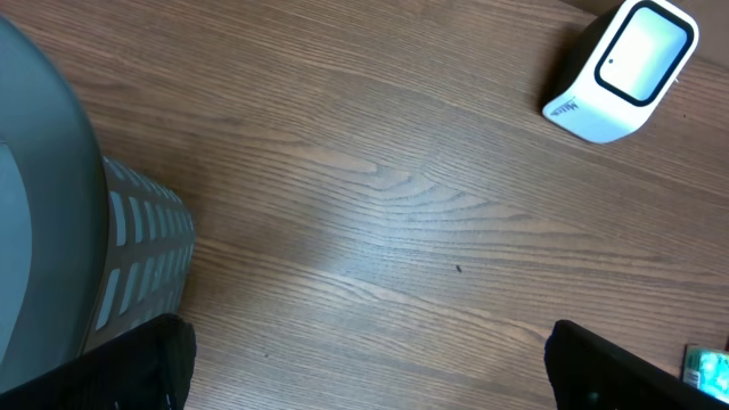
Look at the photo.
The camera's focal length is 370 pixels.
Check: the white barcode scanner at x=633, y=49 lies to the left of the end effector?
Answer: no
How far should I advance the hand so its fingertips are level with the white barcode scanner at x=633, y=49?
Answer: 31.8 cm
I want to point straight at the white barcode scanner at x=633, y=49. In my camera view, up or down?
Answer: up
